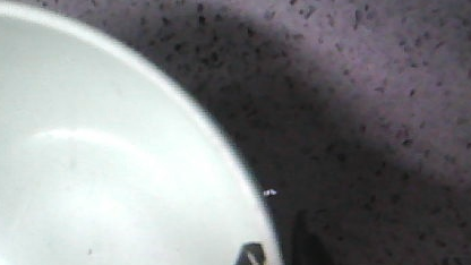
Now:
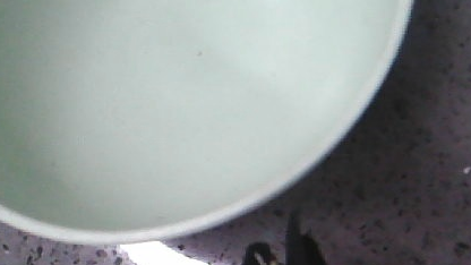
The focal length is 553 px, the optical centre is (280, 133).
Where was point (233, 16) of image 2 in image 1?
[126, 213]
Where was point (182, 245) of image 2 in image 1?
out of view
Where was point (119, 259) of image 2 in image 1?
out of view
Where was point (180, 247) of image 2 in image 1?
out of view
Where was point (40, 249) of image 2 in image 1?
out of view
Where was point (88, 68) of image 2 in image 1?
out of view
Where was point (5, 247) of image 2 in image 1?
out of view
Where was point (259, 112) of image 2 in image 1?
out of view
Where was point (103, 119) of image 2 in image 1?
out of view
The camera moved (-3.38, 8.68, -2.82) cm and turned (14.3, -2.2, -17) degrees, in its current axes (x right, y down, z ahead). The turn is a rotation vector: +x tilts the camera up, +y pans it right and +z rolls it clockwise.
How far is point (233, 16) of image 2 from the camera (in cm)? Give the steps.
Same point in image 1: (126, 213)
Lens distortion: small
Without the rotation = (126, 213) rotated by (-14.3, 2.2, 17) degrees = (102, 309)
Parallax in y = 309 − 16 = 293 px
Pixels from centre = 309 − 133 = 176 px
Depth = (focal length × move down − pixels from centre × move ahead) ÷ parallax = (553 × 8.68 − 176 × (-2.82)) ÷ 293 = (4800.04 − (-496.32)) ÷ 293 = 5296.36 ÷ 293 = 18.1 cm
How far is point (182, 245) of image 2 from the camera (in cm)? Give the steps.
Same point in image 1: out of view, so can't triangulate
Estimated depth ≈ 16.6 cm
